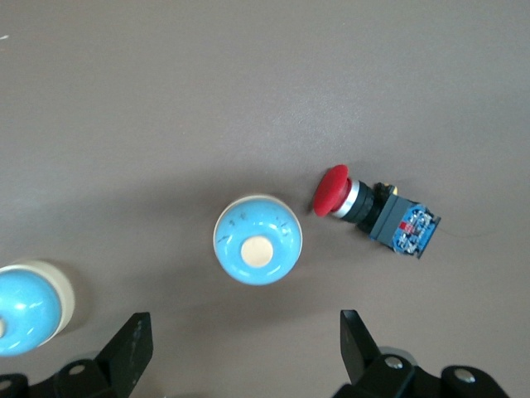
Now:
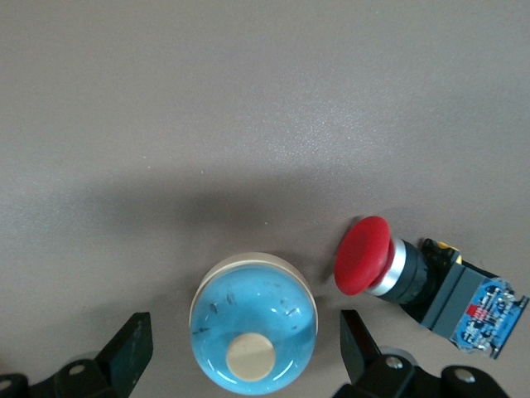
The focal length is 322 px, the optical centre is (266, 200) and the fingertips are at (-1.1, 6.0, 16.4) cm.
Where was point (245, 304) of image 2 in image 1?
[253, 219]
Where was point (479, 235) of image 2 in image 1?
[418, 181]
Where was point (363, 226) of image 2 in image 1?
[332, 172]
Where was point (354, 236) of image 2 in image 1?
[326, 179]
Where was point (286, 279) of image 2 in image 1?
[280, 206]
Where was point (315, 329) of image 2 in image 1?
[299, 241]
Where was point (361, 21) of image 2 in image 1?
[332, 30]
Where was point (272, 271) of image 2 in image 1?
[270, 202]
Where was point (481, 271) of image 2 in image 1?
[410, 200]
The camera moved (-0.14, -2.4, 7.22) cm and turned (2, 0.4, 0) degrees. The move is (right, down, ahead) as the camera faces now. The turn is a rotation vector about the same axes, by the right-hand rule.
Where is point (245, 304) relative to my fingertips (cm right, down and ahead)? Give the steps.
Match in image 1: (253, 219)
Lens distortion: small
With the camera's turn undone = (253, 219) rotated by (-2, -0.4, 0) degrees = (251, 230)
Disparity in y = 230 - 304 = -74 px
Pixels from centre = 230 - 200 = 30 px
Depth = (focal length * move down - pixels from centre * move ahead) / disparity = (322 * (-2.4) - 30 * 7.22) / (-74) = (-772.8 - 216.6) / (-74) = -989.4 / (-74) = 13.4 cm
Right of the camera = (x - centre x) * depth / focal length = (245 - 266) * 13.4 / 322 = -0.9 cm
Down from the camera = (y - centre y) * depth / focal length = (304 - 200) * 13.4 / 322 = 4.3 cm
Offset = (right, down, depth) - fingertips = (-0.9, 4.3, 13.4) - (-1.1, 6.0, 16.4) = (0.2, -1.7, -3.0) cm
Between the fingers? no
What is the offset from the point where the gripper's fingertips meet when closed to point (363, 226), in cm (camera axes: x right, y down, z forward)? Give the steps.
Match in image 1: (332, 172)
Lens distortion: small
With the camera's turn undone = (332, 172) rotated by (-2, -0.4, 0) degrees = (330, 183)
Disparity in y = 183 - 226 = -43 px
Pixels from centre = 183 - 200 = -17 px
Depth = (focal length * move down - pixels from centre * move ahead) / disparity = (322 * (-2.4) - (-17) * 7.22) / (-43) = (-772.8 - (-122.74)) / (-43) = -650.06 / (-43) = 15.1 cm
Right of the camera = (x - centre x) * depth / focal length = (363 - 266) * 15.1 / 322 = 4.5 cm
Down from the camera = (y - centre y) * depth / focal length = (226 - 200) * 15.1 / 322 = 1.2 cm
Offset = (right, down, depth) - fingertips = (4.5, 1.2, 15.1) - (-1.1, 6.0, 16.4) = (5.6, -4.8, -1.3) cm
Between the fingers? no
